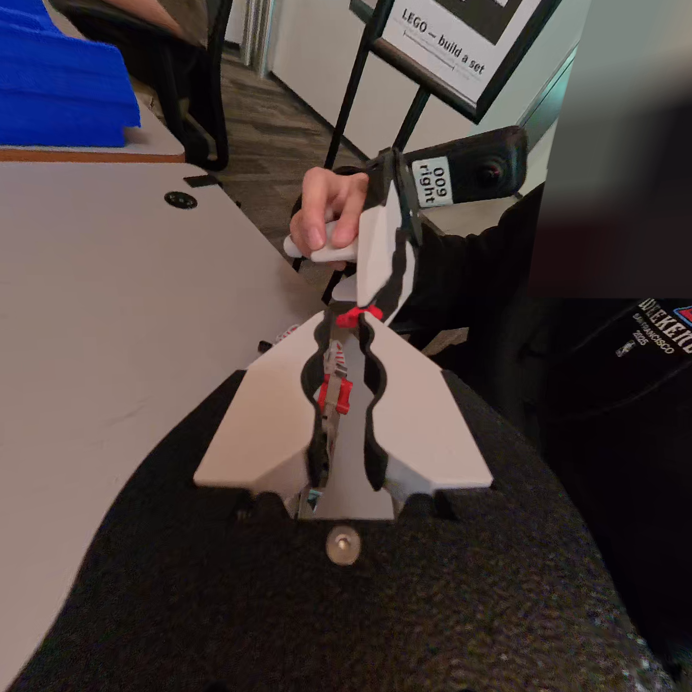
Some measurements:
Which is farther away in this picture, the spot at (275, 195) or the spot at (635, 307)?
The spot at (275, 195)
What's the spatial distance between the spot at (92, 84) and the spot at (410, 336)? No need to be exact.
0.59 m
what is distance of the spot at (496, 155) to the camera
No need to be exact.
0.21 m
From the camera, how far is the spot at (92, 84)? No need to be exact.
0.30 m
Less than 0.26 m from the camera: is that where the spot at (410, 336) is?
No
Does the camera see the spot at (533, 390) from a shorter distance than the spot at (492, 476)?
No
